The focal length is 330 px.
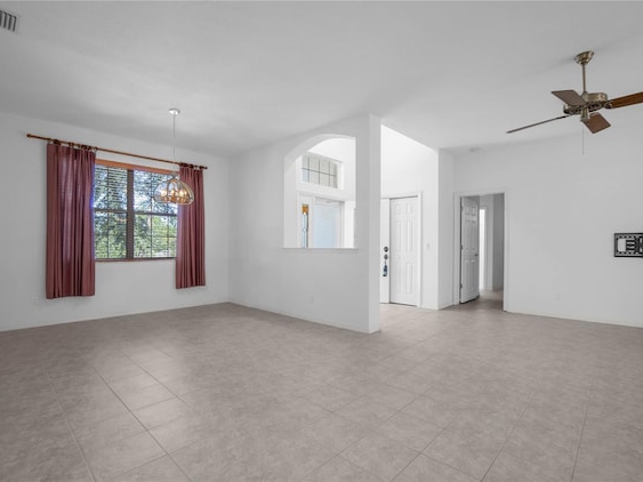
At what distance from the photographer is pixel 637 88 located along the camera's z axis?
3.50m

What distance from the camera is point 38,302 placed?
458 cm

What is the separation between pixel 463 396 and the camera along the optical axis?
2498 millimetres

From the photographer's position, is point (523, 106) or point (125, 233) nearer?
point (523, 106)

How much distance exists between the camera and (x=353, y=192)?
291 inches

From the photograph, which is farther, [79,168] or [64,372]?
[79,168]

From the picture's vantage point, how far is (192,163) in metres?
6.14

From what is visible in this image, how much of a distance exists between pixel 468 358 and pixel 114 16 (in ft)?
14.0

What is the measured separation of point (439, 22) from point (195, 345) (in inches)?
153

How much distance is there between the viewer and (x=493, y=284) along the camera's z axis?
28.3ft

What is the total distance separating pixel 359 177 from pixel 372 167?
0.72ft

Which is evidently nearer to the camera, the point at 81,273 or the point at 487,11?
the point at 487,11

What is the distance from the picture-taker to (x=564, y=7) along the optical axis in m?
2.34

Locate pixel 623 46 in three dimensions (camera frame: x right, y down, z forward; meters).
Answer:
(2.56, -1.65, 2.79)

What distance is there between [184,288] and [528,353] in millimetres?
5285

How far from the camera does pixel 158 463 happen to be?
1.75 meters

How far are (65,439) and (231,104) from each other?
11.7 ft

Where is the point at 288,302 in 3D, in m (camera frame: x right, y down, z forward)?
(-0.53, 0.99, 5.36)

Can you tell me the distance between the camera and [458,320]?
4.98 meters

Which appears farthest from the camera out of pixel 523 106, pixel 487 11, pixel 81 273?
pixel 81 273

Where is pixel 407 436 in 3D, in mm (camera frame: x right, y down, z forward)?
(517, 1179, 1989)

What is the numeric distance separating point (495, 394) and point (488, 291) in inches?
251

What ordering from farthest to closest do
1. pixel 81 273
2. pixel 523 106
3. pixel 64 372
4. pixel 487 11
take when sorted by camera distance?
1. pixel 81 273
2. pixel 523 106
3. pixel 64 372
4. pixel 487 11
